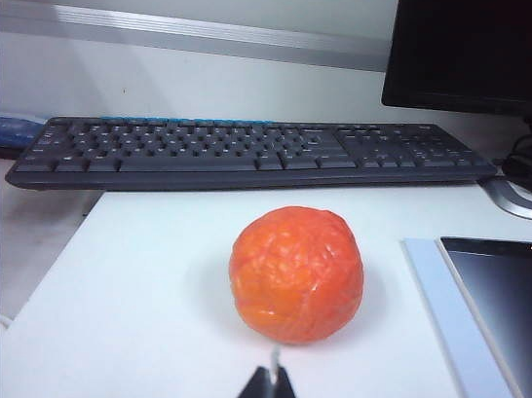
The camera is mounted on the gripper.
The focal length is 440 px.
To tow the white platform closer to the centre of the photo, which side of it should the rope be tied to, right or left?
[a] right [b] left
a
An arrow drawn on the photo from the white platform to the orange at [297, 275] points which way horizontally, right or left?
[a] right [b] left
a
